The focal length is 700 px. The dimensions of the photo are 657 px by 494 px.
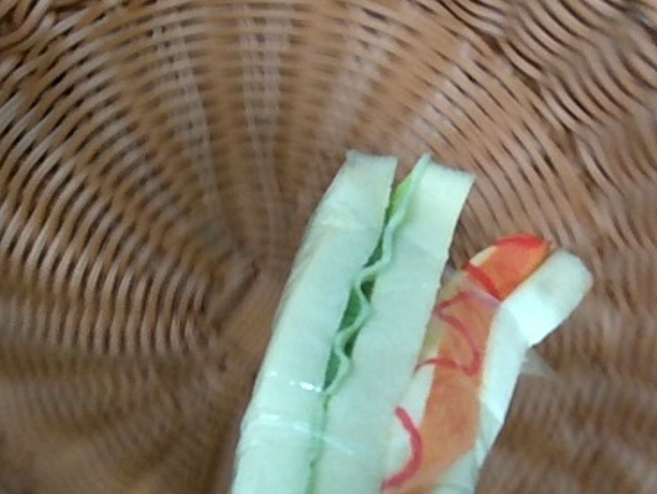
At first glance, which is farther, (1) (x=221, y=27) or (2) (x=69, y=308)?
(2) (x=69, y=308)

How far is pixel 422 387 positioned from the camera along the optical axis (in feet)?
0.419

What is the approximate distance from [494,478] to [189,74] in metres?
0.169

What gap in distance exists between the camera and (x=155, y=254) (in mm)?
231

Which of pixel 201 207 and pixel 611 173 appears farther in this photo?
pixel 201 207

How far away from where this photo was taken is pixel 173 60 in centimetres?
21.7

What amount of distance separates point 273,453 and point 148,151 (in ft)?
0.436

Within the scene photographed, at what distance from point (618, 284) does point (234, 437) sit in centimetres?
13.9

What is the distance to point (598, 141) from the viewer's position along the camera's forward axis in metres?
0.204

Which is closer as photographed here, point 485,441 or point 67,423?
point 485,441

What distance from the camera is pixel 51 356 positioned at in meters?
0.239

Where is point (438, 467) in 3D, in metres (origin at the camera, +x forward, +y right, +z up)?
(0.121, 0.020, -0.039)

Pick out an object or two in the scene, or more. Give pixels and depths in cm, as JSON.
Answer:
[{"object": "sandwich", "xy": [363, 439], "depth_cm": 12.0}]

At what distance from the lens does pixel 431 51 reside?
21.0 cm

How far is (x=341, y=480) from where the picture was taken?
0.381 ft

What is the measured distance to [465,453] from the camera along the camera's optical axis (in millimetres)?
123

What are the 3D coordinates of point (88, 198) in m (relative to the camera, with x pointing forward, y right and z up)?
(0.227, -0.074, 0.015)

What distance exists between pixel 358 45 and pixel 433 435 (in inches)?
5.09
